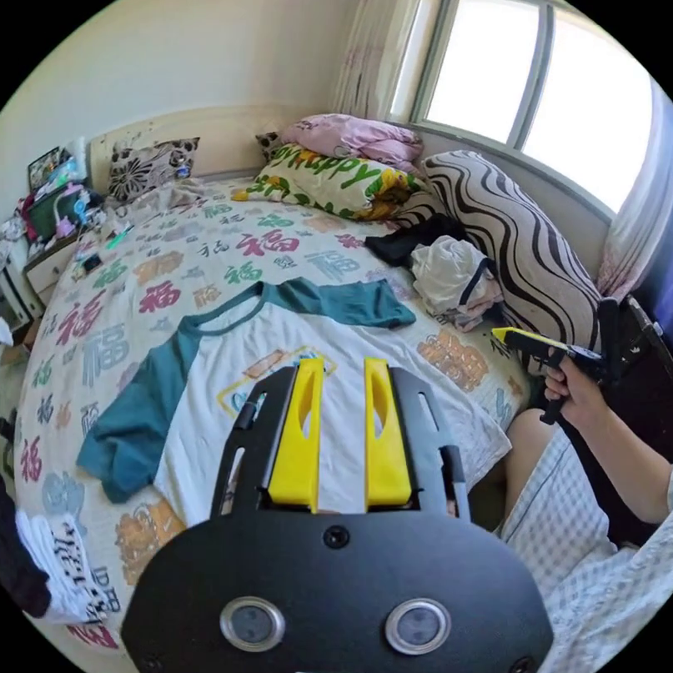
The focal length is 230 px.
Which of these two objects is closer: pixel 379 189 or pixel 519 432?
pixel 519 432

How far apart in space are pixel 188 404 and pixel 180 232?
0.818m

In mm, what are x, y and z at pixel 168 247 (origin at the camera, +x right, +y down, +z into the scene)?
(-633, -347, 723)

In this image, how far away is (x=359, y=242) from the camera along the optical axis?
86.6cm

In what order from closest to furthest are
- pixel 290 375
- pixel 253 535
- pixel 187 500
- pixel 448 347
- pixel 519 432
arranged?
pixel 253 535
pixel 290 375
pixel 187 500
pixel 519 432
pixel 448 347

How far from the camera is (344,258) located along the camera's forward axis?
754mm

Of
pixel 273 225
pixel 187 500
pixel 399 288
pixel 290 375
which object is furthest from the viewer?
pixel 273 225

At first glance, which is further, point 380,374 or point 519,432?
point 519,432

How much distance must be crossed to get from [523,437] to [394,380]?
1.568ft

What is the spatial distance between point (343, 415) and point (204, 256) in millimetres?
667

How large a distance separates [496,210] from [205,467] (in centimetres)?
97.8

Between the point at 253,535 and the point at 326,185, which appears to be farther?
the point at 326,185

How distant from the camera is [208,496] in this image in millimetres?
268

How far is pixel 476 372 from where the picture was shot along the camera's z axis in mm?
501

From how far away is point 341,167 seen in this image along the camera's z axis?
38.84 inches

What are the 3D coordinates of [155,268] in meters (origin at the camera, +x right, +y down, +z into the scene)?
(-0.598, -0.236, 0.625)

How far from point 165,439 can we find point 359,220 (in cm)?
109.8

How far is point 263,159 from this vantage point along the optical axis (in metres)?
1.514

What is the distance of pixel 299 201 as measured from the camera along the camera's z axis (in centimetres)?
110.2

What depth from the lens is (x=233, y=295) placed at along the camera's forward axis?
556mm

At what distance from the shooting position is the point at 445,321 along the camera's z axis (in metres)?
0.615

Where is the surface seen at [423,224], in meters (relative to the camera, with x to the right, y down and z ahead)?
(0.330, -0.435, 0.815)

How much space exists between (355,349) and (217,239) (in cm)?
67.2
